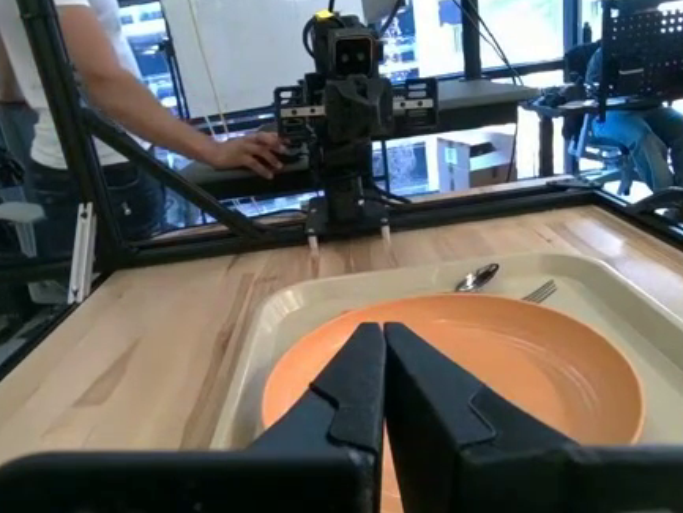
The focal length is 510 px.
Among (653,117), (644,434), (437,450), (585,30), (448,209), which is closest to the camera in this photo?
(437,450)

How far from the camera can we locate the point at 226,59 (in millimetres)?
3215

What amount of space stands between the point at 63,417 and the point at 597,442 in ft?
1.336

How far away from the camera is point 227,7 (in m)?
3.114

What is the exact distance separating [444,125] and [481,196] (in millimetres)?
269

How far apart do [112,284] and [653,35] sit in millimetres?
2471

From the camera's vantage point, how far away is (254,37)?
124.51 inches

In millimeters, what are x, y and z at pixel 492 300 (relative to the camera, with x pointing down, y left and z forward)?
(39, -132, 448)

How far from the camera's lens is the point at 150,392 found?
0.447 metres

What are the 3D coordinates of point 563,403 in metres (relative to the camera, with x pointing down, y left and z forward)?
(0.101, -0.153, 0.353)

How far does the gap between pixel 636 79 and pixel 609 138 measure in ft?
2.956

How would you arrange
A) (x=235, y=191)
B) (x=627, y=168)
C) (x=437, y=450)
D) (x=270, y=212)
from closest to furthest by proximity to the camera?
1. (x=437, y=450)
2. (x=270, y=212)
3. (x=235, y=191)
4. (x=627, y=168)

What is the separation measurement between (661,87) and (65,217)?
8.163 ft

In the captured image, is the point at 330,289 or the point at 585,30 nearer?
the point at 330,289

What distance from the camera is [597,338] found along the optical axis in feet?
1.230

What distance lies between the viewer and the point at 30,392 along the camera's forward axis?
474 mm

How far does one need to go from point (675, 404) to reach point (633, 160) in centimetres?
321.9

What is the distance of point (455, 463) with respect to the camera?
61mm

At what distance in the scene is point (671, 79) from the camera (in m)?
2.278

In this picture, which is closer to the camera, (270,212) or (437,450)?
(437,450)

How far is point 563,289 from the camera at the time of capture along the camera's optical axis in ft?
1.704

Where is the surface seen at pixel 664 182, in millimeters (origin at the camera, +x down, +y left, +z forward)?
(-434, -1892, 2994)

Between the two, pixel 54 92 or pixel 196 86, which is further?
pixel 196 86
